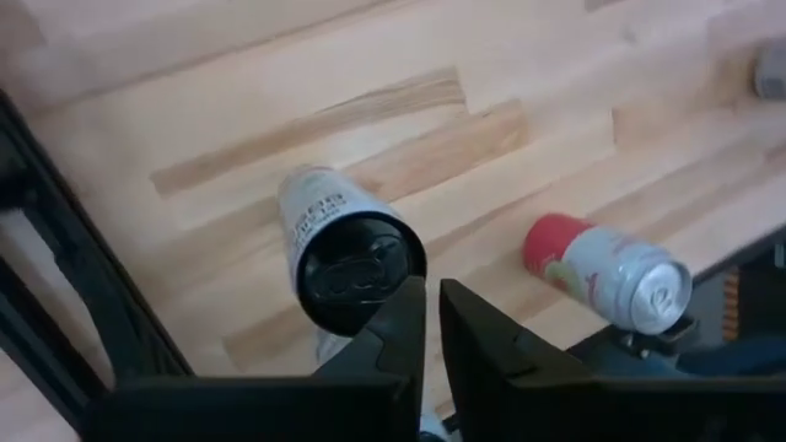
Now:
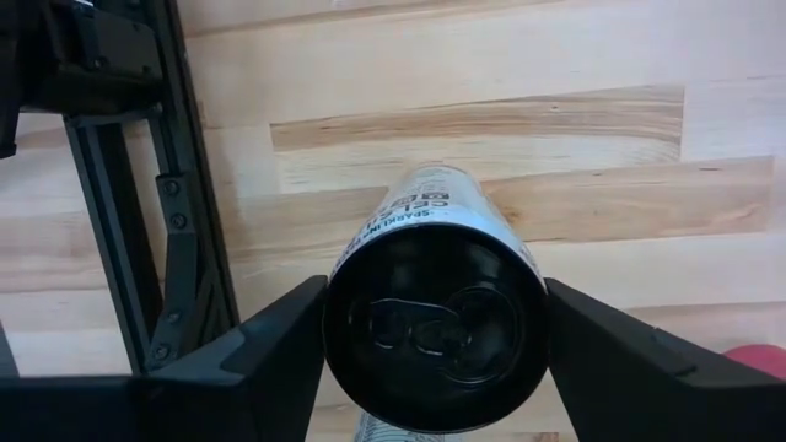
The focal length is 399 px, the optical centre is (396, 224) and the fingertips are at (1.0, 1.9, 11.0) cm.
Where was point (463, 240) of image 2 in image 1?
[360, 218]
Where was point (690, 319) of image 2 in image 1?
[510, 213]
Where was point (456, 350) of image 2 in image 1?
[378, 280]
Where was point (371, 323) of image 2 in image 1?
[328, 287]
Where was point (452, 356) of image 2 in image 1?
[377, 284]
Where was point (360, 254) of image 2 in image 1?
[309, 248]
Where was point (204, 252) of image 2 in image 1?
[130, 307]
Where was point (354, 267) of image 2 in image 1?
[307, 257]
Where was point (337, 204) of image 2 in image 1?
[237, 223]
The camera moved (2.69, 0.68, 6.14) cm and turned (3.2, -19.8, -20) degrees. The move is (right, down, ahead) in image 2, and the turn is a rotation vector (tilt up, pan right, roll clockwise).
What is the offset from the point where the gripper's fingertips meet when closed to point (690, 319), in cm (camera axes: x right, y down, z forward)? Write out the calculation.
Same point in image 1: (510, 213)
Lens distortion: small, but the point shifts too little to triangulate reliably
Depth by eye ~ 24.0 cm
Right of the camera ~ 18.0 cm
Down from the camera ~ 5.8 cm
From the fingertips = (right, down, depth) - fingertips = (18.0, 5.8, 24.0) - (1.0, 1.9, 11.0) = (17.0, 3.9, 13.0) cm
Would the fingertips close on that exact spot? no
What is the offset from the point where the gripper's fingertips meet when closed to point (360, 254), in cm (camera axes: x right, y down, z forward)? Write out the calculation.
Same point in image 1: (309, 248)
Lens distortion: small
Corrected for the turn = (309, 248) rotated by (-3.2, 19.8, 20) degrees = (439, 263)
Shift in x = 439 - 360 = 79 px
Pixels from centre = 439 - 396 = 43 px
Depth = (focal length * move right - pixels from centre * move ahead) / shift = (399 * 2.69 - 43 * 6.14) / 79 = (1073.31 - 264.02) / 79 = 809.29 / 79 = 10.2 cm
Right of the camera = (x - centre x) * depth / focal length = (360 - 396) * 10.2 / 399 = -0.9 cm
Down from the camera = (y - centre y) * depth / focal length = (254 - 224) * 10.2 / 399 = 0.8 cm
From the fingertips = (right, down, depth) - fingertips = (-0.9, 0.8, 10.2) - (1.0, 1.9, 11.0) = (-1.9, -1.1, -0.8) cm
Would the fingertips close on that exact spot? maybe
